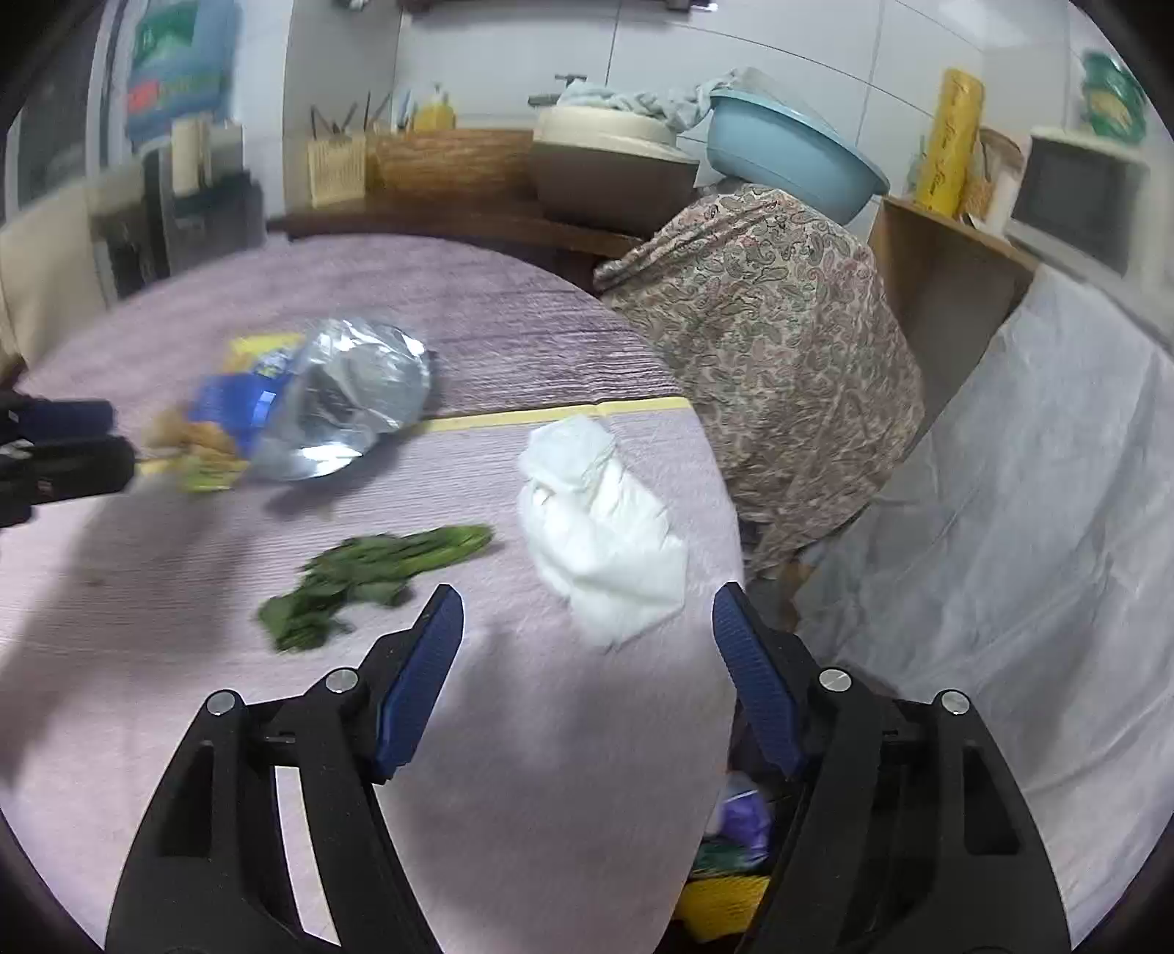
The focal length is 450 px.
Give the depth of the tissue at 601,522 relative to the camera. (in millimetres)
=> I'd estimate 164 millimetres.
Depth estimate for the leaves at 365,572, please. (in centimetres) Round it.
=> The leaves at 365,572 sits about 15 centimetres away.
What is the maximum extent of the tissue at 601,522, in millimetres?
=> 92 millimetres end to end.
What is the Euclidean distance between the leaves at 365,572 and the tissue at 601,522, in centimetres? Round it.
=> approx 9 centimetres
